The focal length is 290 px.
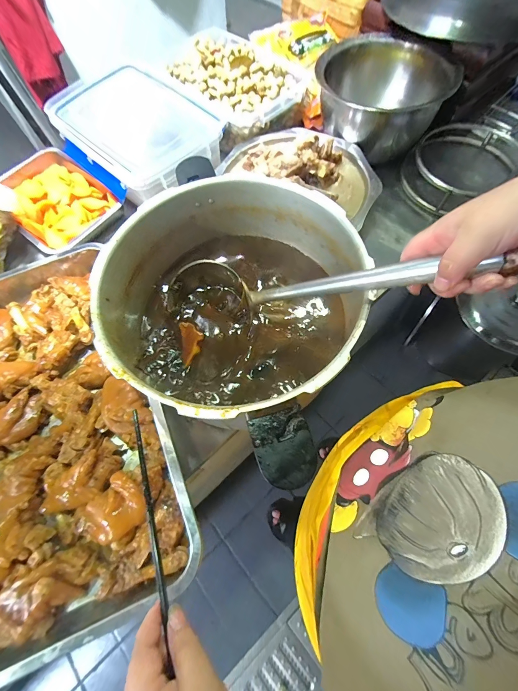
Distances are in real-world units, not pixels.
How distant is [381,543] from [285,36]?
1.057 m

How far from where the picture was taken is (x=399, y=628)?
0.157 metres

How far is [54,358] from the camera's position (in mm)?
501

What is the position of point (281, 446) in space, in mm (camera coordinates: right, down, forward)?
(22, 99, 290)

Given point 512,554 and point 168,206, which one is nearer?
point 512,554

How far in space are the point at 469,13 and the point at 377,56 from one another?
0.175 metres

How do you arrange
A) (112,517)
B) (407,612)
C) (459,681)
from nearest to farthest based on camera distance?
(459,681), (407,612), (112,517)

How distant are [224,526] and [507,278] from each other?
1.163m

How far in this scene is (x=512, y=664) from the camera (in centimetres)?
12.2

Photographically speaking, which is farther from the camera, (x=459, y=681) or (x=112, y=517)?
(x=112, y=517)

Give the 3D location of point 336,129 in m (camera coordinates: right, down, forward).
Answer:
(0.175, -0.485, 0.660)

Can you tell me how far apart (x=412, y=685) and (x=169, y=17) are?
171.8cm

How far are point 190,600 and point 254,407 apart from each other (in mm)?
1098

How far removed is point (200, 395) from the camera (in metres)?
0.422

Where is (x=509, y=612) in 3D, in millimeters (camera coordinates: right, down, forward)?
(110, 117, 129)

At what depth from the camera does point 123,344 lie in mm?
378

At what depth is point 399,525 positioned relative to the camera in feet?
0.629

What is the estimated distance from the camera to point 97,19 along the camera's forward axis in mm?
985

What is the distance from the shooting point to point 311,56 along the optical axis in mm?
743

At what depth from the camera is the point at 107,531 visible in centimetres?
40.0

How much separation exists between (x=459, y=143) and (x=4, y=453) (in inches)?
46.07

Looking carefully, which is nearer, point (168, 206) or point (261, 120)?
point (168, 206)

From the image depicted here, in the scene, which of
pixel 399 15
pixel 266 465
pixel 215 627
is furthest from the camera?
pixel 215 627
